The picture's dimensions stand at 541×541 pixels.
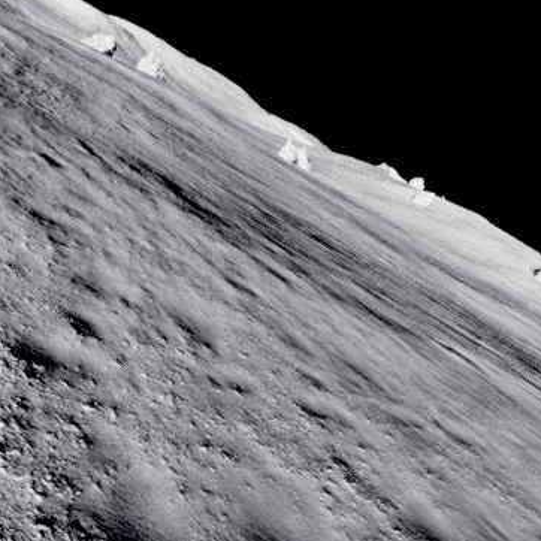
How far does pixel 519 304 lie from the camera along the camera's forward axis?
52.7 metres

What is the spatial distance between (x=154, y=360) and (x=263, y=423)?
1680 mm

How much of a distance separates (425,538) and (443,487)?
5.27 ft

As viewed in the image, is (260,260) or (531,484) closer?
(531,484)

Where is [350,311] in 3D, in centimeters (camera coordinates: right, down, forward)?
(247, 117, 1457)

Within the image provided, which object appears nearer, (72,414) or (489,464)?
(72,414)

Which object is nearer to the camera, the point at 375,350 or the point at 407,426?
the point at 407,426

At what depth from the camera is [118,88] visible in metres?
39.5

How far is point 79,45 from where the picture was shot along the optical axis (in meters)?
60.8

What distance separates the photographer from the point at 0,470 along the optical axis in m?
4.23

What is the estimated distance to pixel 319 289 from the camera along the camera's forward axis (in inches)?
591

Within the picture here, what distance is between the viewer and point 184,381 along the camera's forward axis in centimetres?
667

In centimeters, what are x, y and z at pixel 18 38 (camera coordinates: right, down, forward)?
(-1746, -1631, 3290)

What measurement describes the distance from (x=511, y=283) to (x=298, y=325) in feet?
206

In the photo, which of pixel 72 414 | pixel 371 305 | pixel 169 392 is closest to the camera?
pixel 72 414

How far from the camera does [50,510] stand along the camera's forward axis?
13.6 ft

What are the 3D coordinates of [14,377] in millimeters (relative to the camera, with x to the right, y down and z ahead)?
(-2514, 1013, 5169)

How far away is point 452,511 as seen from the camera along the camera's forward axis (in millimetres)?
7295

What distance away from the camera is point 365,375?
1038 cm

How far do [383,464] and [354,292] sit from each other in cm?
1026

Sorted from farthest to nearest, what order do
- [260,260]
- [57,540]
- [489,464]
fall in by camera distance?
[260,260]
[489,464]
[57,540]

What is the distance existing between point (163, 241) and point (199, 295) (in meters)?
2.35

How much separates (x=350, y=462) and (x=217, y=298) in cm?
419
